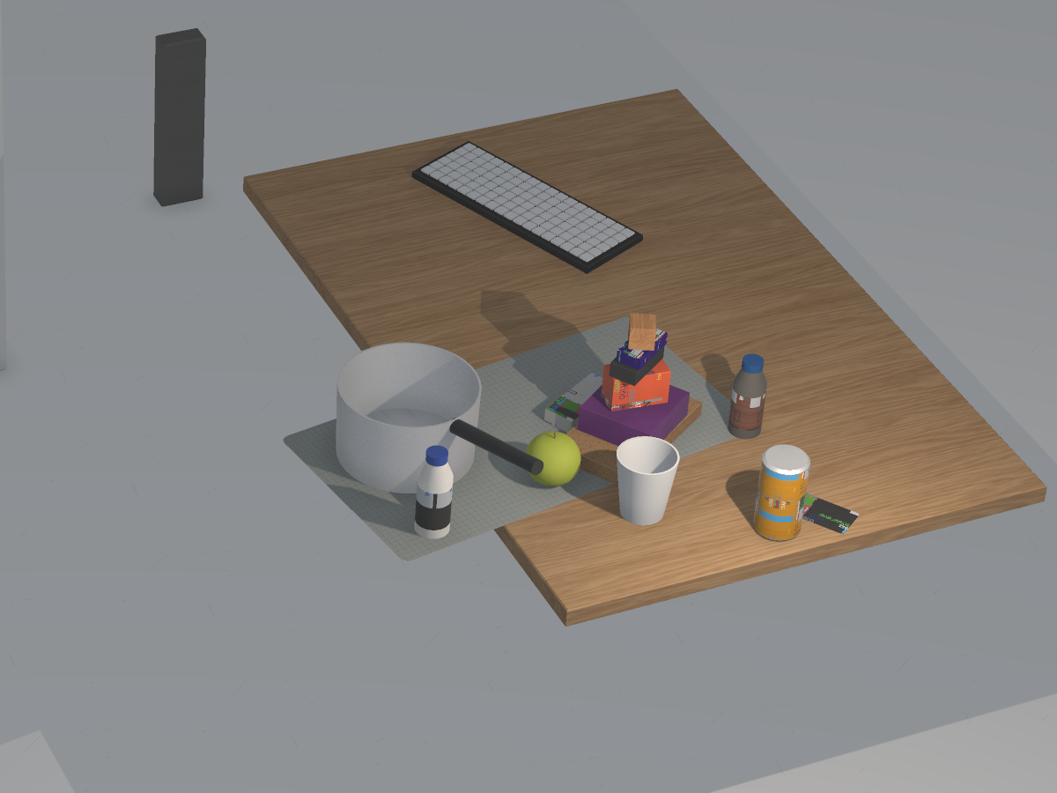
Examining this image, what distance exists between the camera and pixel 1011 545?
6469mm

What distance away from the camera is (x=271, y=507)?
6415 mm

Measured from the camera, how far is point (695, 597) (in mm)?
6298

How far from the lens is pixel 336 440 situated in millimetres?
5305

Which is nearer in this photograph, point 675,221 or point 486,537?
point 675,221

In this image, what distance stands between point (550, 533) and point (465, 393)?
0.856ft

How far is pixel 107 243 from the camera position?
7008 millimetres

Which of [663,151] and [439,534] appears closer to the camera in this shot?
[439,534]

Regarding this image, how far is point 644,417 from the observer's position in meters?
5.331

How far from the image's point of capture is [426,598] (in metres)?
6.249

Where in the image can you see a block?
(642,331)

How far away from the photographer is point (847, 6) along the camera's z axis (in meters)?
7.886

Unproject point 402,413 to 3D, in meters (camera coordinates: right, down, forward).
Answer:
(-0.179, 0.024, 5.401)

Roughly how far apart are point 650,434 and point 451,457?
0.282 metres

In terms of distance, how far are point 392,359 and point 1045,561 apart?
1.552 metres

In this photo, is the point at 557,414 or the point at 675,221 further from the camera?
the point at 675,221

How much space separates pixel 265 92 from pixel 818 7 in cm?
120.4

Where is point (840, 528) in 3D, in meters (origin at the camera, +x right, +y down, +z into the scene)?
(0.431, 0.182, 5.264)
